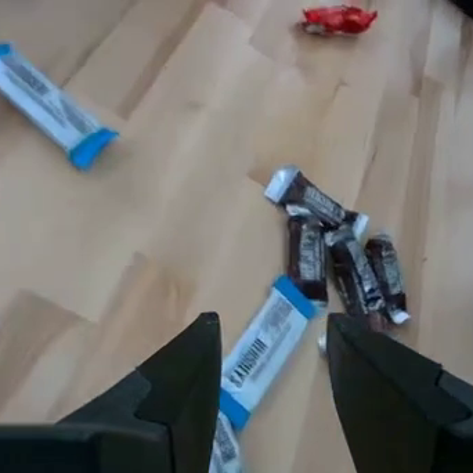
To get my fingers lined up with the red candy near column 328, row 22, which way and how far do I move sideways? In the left-right direction, the red candy near column 328, row 22 is displaced from the claw by 2.9 inches to the right.
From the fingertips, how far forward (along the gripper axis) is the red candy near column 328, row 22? The approach-axis offset between the TCP and the red candy near column 328, row 22 is 14.1 inches.
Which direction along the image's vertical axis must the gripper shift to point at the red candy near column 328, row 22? Going by the hand-eye camera, the hand must shift toward the red candy near column 328, row 22 up.
